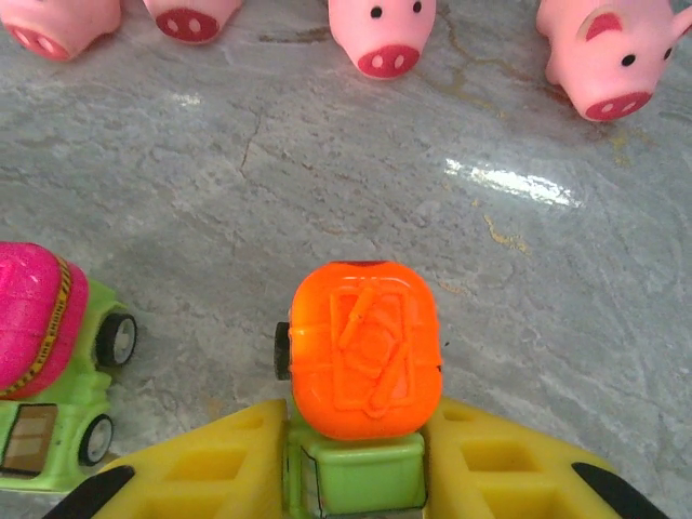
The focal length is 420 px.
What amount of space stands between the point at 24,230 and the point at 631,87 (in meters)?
0.170

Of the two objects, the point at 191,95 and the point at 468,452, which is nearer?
the point at 468,452

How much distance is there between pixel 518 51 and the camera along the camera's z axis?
0.134 m

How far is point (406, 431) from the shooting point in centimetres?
6.6

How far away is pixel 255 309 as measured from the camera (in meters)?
0.111

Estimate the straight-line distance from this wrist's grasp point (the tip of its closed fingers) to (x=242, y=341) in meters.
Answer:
0.035

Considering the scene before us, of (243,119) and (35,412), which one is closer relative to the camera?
(35,412)

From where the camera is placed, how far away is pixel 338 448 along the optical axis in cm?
6.8

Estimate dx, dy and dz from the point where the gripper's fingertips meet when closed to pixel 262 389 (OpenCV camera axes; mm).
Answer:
(-22, -3, 13)

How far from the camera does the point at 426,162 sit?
0.123m

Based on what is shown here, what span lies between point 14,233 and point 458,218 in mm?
123

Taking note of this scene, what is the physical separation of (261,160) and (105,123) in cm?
4.8

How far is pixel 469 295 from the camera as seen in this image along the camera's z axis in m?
0.113

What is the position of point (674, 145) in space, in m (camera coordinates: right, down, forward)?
(0.099, -0.035, 0.127)

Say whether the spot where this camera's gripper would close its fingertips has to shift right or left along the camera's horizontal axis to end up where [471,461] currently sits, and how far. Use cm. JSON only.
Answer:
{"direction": "right", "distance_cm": 2.0}

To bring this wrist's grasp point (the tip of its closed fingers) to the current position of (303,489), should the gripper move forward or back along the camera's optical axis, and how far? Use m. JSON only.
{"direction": "back", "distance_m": 0.021}

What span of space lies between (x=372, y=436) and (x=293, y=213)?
6.9 centimetres

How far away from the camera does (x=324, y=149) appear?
12.4 centimetres

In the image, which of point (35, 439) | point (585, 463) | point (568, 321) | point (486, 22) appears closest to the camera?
point (585, 463)

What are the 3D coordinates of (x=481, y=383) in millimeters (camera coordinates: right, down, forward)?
(34, 31, 107)

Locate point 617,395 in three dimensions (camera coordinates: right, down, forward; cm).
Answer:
(6.9, 3.5, 10.7)

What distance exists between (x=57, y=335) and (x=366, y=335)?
62 millimetres

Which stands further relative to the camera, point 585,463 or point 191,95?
point 191,95

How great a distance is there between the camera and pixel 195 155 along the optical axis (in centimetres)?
12.2

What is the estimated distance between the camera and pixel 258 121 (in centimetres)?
12.6

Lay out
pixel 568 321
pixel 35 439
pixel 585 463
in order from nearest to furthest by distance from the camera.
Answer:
pixel 585 463 → pixel 35 439 → pixel 568 321

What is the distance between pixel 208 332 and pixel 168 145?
0.185ft
